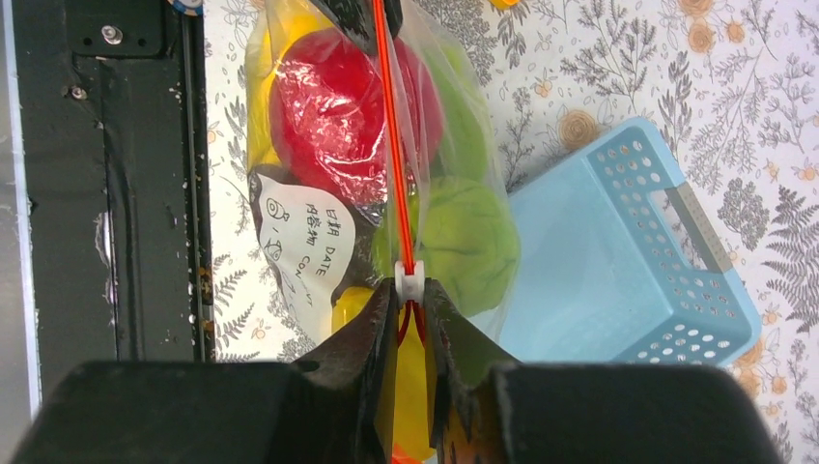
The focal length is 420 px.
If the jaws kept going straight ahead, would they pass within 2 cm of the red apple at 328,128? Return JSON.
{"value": false}

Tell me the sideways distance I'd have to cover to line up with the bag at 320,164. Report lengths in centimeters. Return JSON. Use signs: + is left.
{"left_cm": 3.5}

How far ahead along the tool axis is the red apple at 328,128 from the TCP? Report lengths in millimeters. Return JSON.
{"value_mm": 49}

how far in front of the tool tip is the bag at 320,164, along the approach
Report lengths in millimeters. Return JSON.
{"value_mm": 41}

